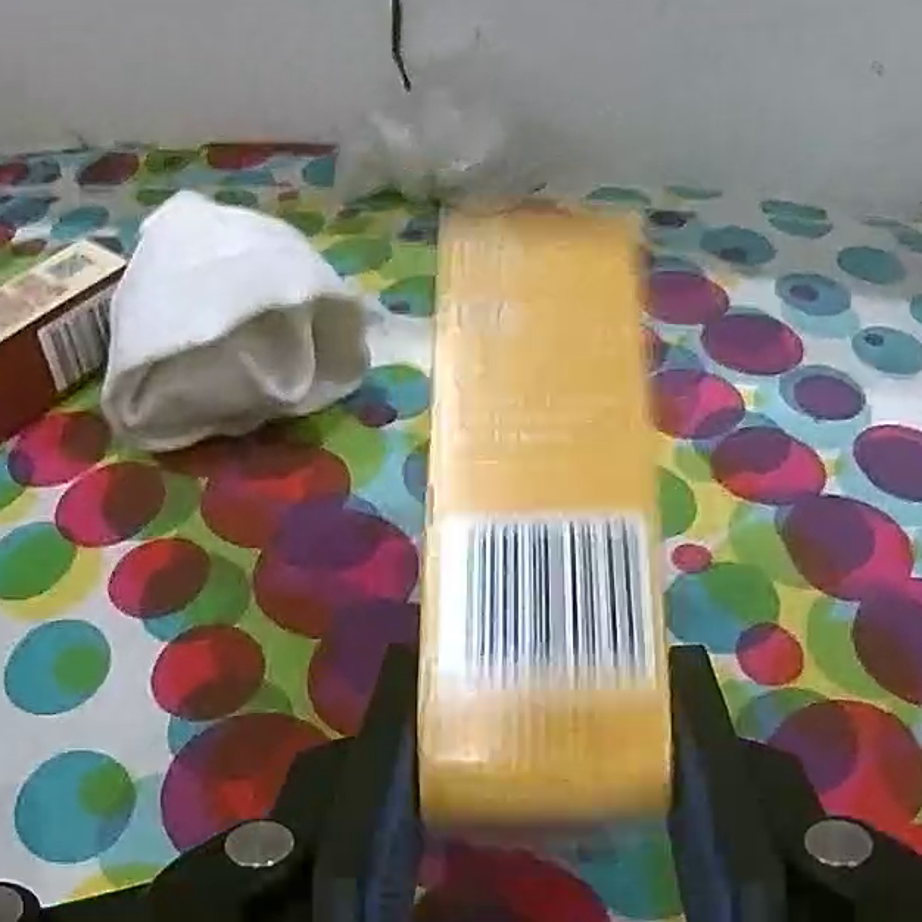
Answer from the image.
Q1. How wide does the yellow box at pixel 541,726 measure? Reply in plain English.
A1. The yellow box at pixel 541,726 measures 0.029 meters across.

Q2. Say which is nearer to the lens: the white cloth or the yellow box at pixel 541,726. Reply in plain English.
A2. The white cloth and the yellow box at pixel 541,726 differ in depth, and the closer of them is the yellow box.

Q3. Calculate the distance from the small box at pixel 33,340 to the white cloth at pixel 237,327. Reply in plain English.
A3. The real-world distance between the small box at pixel 33,340 and the white cloth at pixel 237,327 is approximately 0.066 meters.

